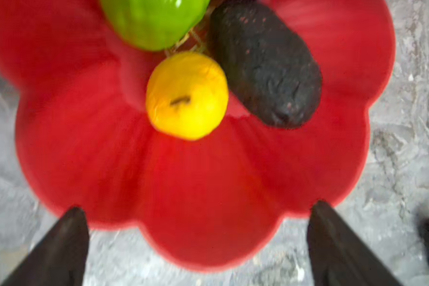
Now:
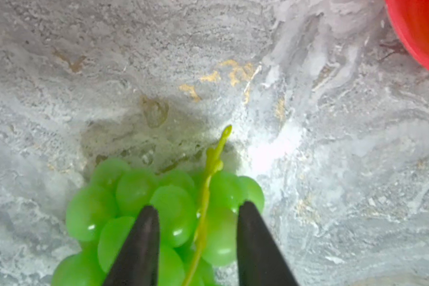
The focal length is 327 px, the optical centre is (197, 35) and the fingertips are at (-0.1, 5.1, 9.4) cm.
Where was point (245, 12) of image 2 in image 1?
[5, 209]
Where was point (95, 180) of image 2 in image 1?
out of view
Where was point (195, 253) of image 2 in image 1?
out of view
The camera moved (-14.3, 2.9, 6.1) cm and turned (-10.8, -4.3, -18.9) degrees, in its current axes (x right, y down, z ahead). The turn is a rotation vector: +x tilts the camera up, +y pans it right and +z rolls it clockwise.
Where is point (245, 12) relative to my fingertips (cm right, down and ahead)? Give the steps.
Same point in image 1: (5, 209)
Lens distortion: small
Without the rotation = (5, 209) rotated by (10.8, 4.3, 18.9) degrees = (15, 73)
Shift in x = 15 - 245 = -230 px
Pixels from centre = 15 - 197 = -182 px
Depth = (focal length * move right - pixels from centre * move ahead) / shift = (327 * (-14.3) - (-182) * 6.1) / (-230) = (-4676.1 - (-1110.2)) / (-230) = -3565.9 / (-230) = 15.5 cm
Right of the camera = (x - centre x) * depth / focal length = (245 - 197) * 15.5 / 327 = 2.3 cm
Down from the camera = (y - centre y) * depth / focal length = (12 - 35) * 15.5 / 327 = -1.1 cm
From the fingertips = (right, down, depth) - fingertips = (2.3, -1.1, 15.5) - (-0.1, 5.1, 9.4) = (2.4, -6.2, 6.1) cm
Would the fingertips close on that exact spot? no
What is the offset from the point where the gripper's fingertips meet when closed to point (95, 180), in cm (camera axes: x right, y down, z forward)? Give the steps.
Same point in image 1: out of view, so can't triangulate
Estimated depth ≈ 13.9 cm
Right of the camera ≈ -4.3 cm
Down from the camera ≈ 5.7 cm
From the fingertips = (right, down, depth) - fingertips = (-4.3, 5.7, 13.9) - (-0.1, 5.1, 9.4) = (-4.2, 0.6, 4.5) cm
Would the fingertips close on that exact spot? no
